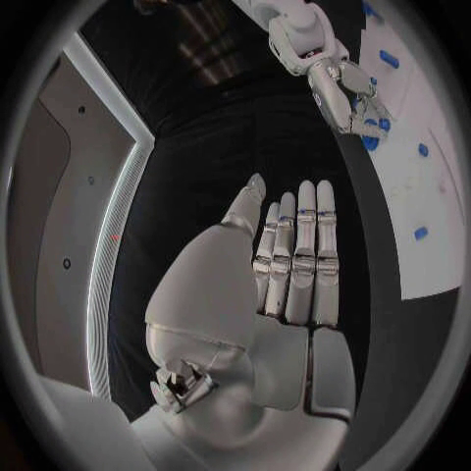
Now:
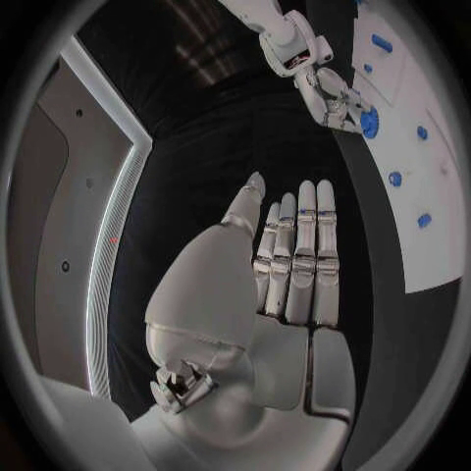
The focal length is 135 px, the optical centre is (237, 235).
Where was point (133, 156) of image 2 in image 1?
[135, 154]
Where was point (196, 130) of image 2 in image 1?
[198, 130]
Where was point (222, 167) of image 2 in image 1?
[223, 168]
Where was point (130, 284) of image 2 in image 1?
[130, 282]
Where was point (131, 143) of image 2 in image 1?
[134, 141]
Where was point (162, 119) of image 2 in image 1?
[164, 118]
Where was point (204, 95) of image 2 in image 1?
[206, 95]
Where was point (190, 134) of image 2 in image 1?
[192, 134]
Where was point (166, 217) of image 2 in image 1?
[167, 216]
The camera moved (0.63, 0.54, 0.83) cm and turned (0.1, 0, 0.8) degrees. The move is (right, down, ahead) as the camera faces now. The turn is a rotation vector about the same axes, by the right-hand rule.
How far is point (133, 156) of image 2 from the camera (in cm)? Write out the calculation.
Match in image 1: (135, 154)
Lens distortion: too large to triangulate
Depth by eye ~ 112.1 cm
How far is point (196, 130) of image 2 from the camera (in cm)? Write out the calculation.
Match in image 1: (198, 130)
Lens distortion: too large to triangulate
Depth by eye ~ 111.3 cm
